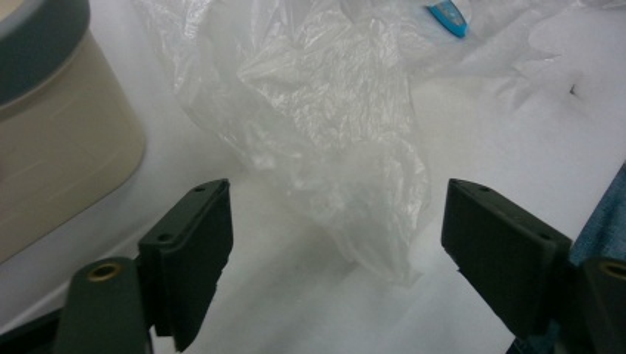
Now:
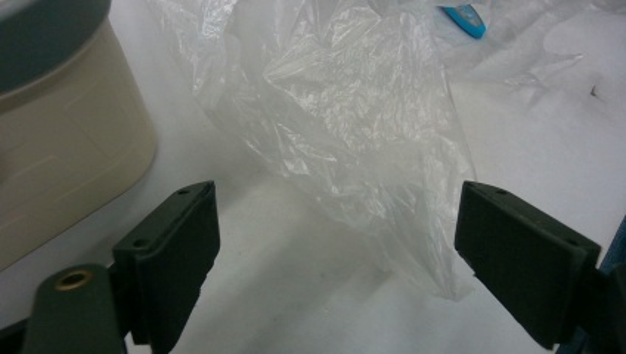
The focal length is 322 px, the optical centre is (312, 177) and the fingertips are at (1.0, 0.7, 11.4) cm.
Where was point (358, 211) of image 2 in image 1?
[323, 205]
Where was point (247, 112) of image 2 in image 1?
[227, 110]
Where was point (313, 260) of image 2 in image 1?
[288, 253]
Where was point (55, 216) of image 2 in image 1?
[50, 212]
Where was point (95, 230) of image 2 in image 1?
[88, 226]
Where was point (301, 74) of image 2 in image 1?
[274, 74]
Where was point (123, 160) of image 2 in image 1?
[111, 160]
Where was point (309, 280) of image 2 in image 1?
[284, 273]
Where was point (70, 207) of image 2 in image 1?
[63, 204]
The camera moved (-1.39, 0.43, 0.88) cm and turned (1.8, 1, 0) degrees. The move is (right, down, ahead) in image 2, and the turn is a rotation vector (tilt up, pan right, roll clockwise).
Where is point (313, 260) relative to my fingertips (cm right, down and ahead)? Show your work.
Match in image 1: (288, 253)
Lens distortion: small
Corrected for the turn = (288, 253) rotated by (-1.8, -1, 0) degrees = (282, 264)
Shift in x = 282 - 313 = -31 px
Pixels from centre = 282 - 312 = -30 px
Depth = (focal length * move right - pixels from centre * move ahead) / shift = (322 * (-1.39) - (-30) * 0.88) / (-31) = (-447.58 - (-26.4)) / (-31) = -421.18 / (-31) = 13.6 cm
Right of the camera = (x - centre x) * depth / focal length = (313 - 312) * 13.6 / 322 = 0.0 cm
Down from the camera = (y - centre y) * depth / focal length = (260 - 177) * 13.6 / 322 = 3.5 cm
Offset = (right, down, depth) - fingertips = (0.0, 3.5, 13.6) - (1.0, 0.7, 11.4) = (-1.0, 2.8, 2.2) cm
Between the fingers? no
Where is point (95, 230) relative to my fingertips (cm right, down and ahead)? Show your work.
Match in image 1: (88, 226)
Lens distortion: small
Corrected for the turn = (88, 226) rotated by (-1.8, -1, 0) degrees = (78, 237)
Shift in x = 78 - 95 = -17 px
Pixels from centre = 78 - 312 = -234 px
Depth = (focal length * move right - pixels from centre * move ahead) / shift = (322 * (-1.39) - (-234) * 0.88) / (-17) = (-447.58 - (-205.92)) / (-17) = -241.66 / (-17) = 14.2 cm
Right of the camera = (x - centre x) * depth / focal length = (95 - 312) * 14.2 / 322 = -9.6 cm
Down from the camera = (y - centre y) * depth / focal length = (230 - 177) * 14.2 / 322 = 2.3 cm
Offset = (right, down, depth) - fingertips = (-9.6, 2.3, 14.2) - (1.0, 0.7, 11.4) = (-10.6, 1.6, 2.8) cm
Between the fingers? no
